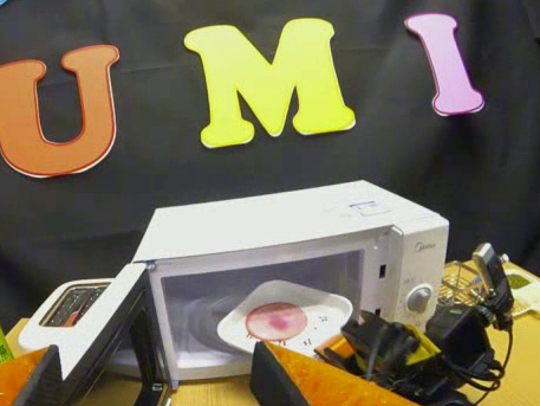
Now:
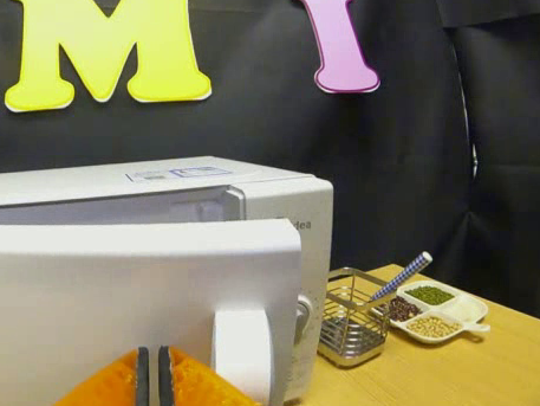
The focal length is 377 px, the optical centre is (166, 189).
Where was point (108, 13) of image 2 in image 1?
[269, 60]
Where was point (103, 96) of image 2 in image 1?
[275, 132]
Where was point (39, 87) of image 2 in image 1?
[227, 126]
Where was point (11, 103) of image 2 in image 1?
[206, 141]
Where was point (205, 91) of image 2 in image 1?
[350, 122]
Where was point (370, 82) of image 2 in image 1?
[476, 103]
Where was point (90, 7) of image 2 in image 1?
[255, 55]
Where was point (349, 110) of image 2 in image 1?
[460, 126]
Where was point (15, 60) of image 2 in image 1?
[204, 105]
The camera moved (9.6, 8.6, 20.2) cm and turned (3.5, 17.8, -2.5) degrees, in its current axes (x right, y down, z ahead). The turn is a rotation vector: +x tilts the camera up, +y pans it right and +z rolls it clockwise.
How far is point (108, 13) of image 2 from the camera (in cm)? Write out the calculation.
In image 1: (269, 60)
Lens distortion: too large to triangulate
Estimated depth: about 58.9 cm
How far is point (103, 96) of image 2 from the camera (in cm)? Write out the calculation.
In image 1: (275, 132)
Lens distortion: too large to triangulate
Estimated depth: about 59.7 cm
